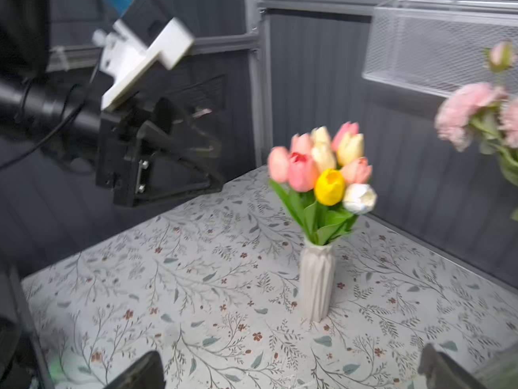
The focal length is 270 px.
Planning a pinch grasp on the pink tulip at x=303, y=172: how wide is it (millimeters)? Leave out the unit.
36
distance from camera to the white vase at x=316, y=257 (millimeters)? Leave out the unit.
419
How distant is the white vase at x=316, y=257 from the pink tulip at x=303, y=172 (millimeters)? Leave out the unit.
163
